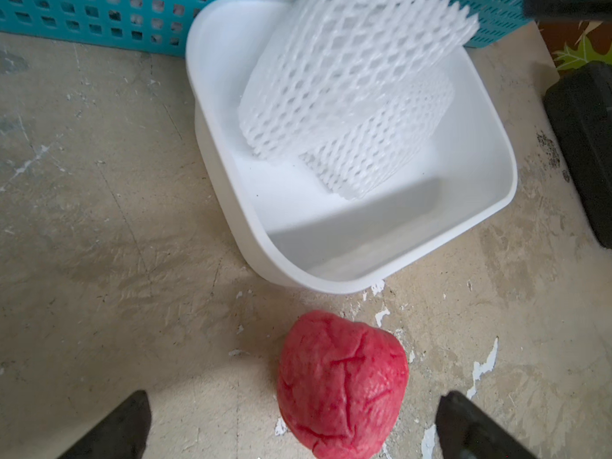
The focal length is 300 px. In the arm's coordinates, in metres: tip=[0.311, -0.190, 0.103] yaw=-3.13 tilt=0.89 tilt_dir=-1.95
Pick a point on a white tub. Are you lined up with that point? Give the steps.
White tub: pixel (333, 243)
Going straight down, the gripper lands at: (231, 383)
Offset right in the image ~ 0.070 m
Offset up in the image ~ 0.089 m
Image right, in the arm's axes = (cos(yaw), sin(yaw)) = (cos(-3.13), sin(-3.13)) = (-1.000, -0.012)
Image up, in the arm's axes = (-sin(yaw), cos(yaw)) = (0.012, -1.000)
Move = offset right * image right + offset up * image up = 0.070 * (-1.000, -0.012) + 0.089 * (0.012, -1.000) = (-0.069, -0.090) m
New position = tip + move = (0.311, -0.190) + (-0.069, -0.090) = (0.242, -0.280) m
Length of the move = sqrt((-0.069)**2 + (-0.090)**2) = 0.113 m
Lined up (within 0.02 m)? 0.113 >= 0.02, so no
